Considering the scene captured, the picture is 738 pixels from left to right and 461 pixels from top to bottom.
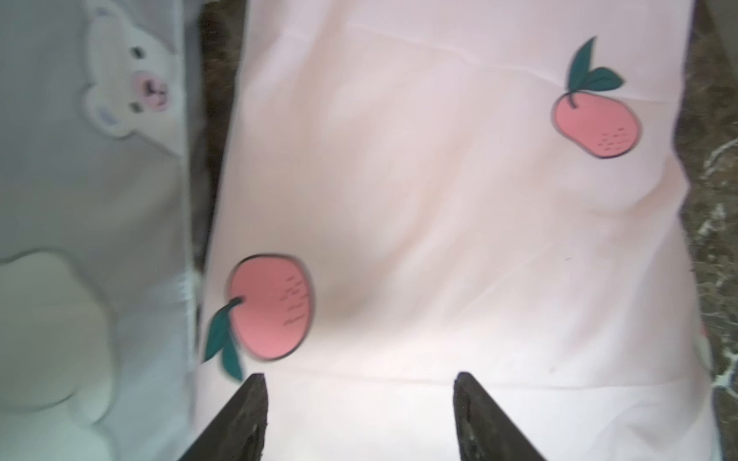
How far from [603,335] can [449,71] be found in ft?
0.509

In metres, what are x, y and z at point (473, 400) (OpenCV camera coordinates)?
(0.029, 0.044, 0.082)

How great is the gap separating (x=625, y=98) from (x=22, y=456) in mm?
324

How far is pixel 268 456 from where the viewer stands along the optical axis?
0.173m

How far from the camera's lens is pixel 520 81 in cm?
16.0

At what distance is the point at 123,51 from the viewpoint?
0.142 metres

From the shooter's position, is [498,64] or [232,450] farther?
[498,64]

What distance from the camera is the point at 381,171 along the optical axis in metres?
0.148

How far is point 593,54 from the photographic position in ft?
0.546

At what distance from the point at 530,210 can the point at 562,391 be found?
0.092m

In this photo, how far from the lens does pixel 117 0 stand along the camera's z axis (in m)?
0.141

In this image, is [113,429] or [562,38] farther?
[562,38]

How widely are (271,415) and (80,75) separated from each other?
0.192 metres

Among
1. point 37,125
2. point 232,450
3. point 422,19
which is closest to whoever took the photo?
point 232,450

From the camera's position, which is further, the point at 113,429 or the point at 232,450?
the point at 113,429

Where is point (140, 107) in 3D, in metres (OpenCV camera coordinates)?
(-0.124, -0.062, 0.150)

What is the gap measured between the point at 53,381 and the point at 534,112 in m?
0.253

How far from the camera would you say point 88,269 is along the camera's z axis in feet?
0.414

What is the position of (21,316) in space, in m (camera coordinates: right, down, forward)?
(-0.132, 0.031, 0.105)

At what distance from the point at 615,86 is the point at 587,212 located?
7.2 cm

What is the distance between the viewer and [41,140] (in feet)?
0.362

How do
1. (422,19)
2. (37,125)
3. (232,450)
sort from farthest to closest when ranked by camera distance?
1. (422,19)
2. (37,125)
3. (232,450)

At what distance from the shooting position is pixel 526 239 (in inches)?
6.17
